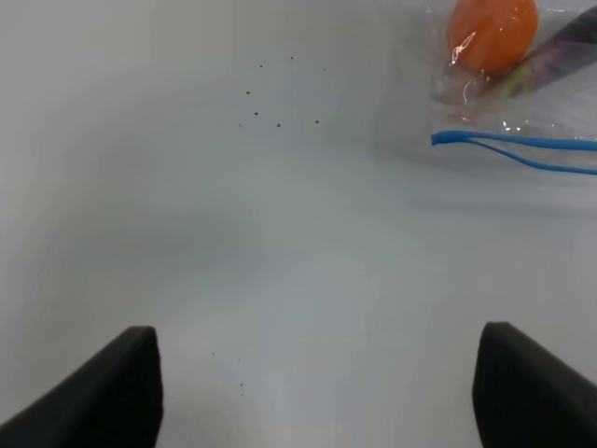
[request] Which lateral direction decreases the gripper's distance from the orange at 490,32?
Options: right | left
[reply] right
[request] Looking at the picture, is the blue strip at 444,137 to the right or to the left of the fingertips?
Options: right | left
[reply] right
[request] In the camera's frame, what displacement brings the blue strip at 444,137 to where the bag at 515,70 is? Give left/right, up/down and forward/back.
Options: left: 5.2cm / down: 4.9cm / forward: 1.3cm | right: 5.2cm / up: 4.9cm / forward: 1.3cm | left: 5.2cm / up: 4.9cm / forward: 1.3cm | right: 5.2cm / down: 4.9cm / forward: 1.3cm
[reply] right: 5.2cm / up: 4.9cm / forward: 1.3cm
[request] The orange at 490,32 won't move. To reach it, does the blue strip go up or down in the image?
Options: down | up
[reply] up
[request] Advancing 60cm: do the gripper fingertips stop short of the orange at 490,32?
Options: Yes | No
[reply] No
